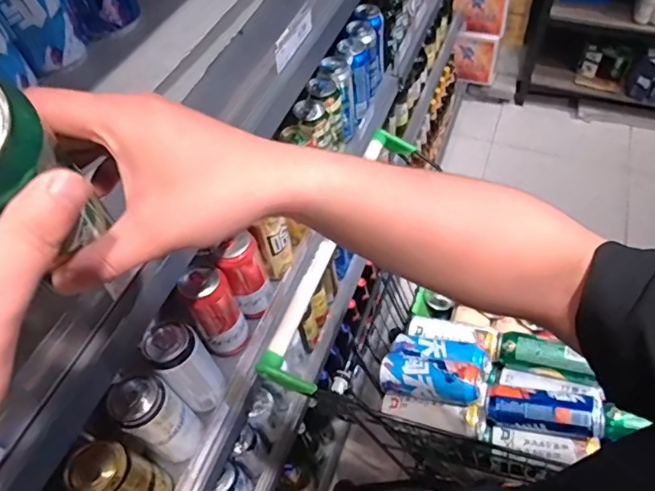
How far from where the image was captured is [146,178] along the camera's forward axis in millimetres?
264

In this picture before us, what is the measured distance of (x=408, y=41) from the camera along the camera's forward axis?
1249 mm

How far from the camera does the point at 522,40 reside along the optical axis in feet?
8.308

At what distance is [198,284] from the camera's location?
665 mm

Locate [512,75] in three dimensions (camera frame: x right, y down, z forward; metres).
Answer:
(0.967, -0.884, 2.520)

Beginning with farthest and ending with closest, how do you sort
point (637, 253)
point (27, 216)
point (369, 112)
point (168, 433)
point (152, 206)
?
point (369, 112), point (168, 433), point (637, 253), point (152, 206), point (27, 216)

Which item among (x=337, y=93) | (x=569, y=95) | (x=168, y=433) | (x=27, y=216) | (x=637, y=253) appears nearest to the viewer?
(x=27, y=216)

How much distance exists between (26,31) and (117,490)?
0.465m

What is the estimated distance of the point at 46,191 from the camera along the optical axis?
20.0cm

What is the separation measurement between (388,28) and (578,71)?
5.505 ft

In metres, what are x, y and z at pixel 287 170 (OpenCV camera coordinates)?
(-0.021, -0.041, 0.277)

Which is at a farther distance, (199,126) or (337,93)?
(337,93)

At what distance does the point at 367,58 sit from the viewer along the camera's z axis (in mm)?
1016

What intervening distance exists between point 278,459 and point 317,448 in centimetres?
36.1

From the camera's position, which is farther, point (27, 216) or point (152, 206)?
point (152, 206)

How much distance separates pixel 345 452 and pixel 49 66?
52.99 inches

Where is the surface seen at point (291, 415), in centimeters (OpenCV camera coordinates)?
(-7.4, 36.1, 106.6)

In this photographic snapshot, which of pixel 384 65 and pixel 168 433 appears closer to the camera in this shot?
pixel 168 433

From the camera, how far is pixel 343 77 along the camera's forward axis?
3.076ft

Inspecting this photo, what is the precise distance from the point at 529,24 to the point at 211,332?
249.0 cm

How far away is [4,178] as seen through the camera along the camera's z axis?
202mm

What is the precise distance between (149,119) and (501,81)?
257.7 centimetres

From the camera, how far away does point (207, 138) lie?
0.884 feet
